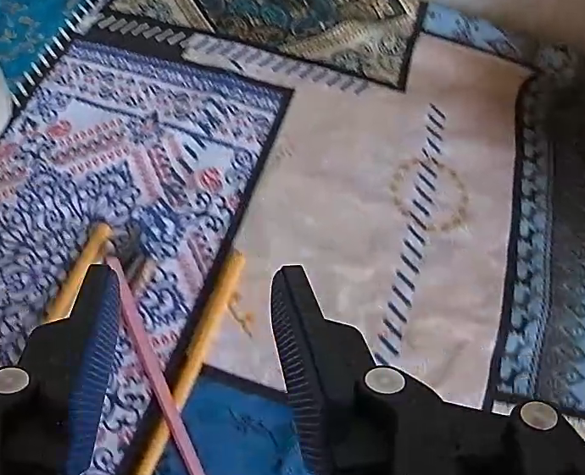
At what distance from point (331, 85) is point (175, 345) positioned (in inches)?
8.23

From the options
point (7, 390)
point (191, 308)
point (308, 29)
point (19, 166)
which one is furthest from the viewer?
point (308, 29)

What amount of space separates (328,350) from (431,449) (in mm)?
30

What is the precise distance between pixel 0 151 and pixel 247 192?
0.554ft

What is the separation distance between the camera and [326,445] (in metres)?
0.08

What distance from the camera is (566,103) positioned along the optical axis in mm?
358

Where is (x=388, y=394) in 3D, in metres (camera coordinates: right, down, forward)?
(0.016, 0.026, 0.082)

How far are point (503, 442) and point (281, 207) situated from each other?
0.25 meters

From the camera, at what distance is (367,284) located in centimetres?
30.0

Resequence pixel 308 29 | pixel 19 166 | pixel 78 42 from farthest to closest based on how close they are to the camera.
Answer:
pixel 308 29 > pixel 78 42 > pixel 19 166

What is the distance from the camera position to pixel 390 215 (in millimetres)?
321

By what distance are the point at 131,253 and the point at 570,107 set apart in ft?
1.09

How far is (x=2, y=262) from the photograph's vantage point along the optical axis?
10.81 inches

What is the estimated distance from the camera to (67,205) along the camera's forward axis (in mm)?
297

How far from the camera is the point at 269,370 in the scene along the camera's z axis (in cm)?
27.1

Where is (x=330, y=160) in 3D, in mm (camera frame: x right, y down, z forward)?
(25, -49, 333)

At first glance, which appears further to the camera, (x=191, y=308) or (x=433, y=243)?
(x=433, y=243)

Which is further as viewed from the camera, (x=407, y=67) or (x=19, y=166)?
(x=407, y=67)

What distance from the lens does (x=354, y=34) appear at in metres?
0.38

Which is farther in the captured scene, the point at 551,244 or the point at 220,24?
the point at 220,24

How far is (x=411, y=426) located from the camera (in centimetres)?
7.6

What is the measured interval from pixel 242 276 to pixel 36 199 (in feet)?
0.44

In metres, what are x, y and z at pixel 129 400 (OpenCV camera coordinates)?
(-0.081, 0.087, 0.254)
